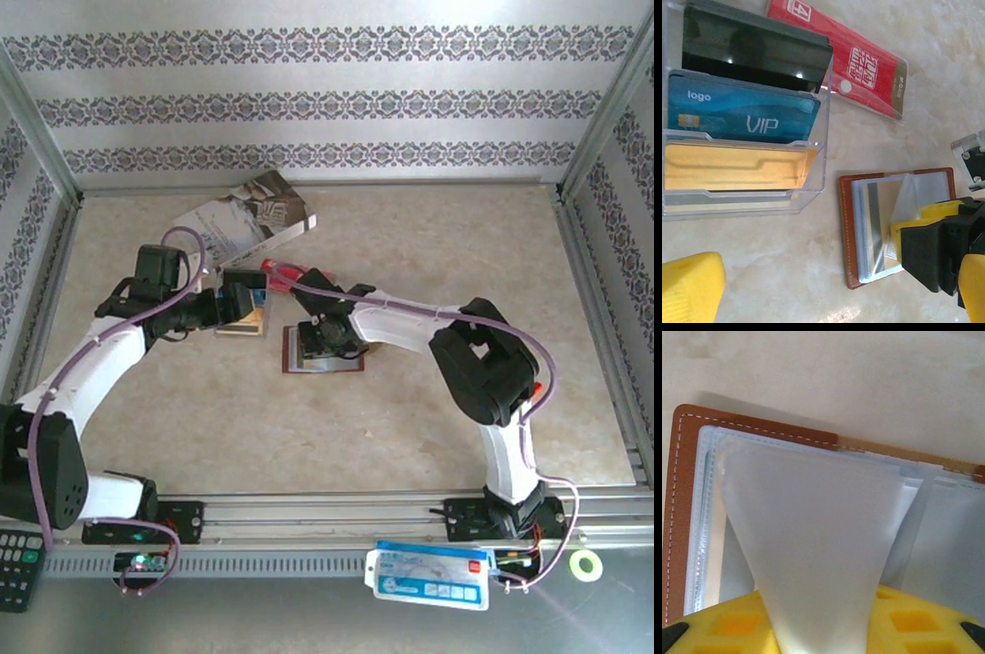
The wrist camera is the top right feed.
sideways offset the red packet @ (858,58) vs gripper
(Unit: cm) Best guess: 1.6 centimetres right.
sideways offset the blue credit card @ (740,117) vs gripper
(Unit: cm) Best guess: 6.4 centimetres left.
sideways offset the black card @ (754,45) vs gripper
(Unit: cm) Best guess: 5.2 centimetres left.
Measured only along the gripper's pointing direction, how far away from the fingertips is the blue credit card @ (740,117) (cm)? Looks like 9.8 centimetres.
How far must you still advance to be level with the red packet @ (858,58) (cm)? Around 22.6 centimetres forward.
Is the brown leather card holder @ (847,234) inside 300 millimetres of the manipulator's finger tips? yes
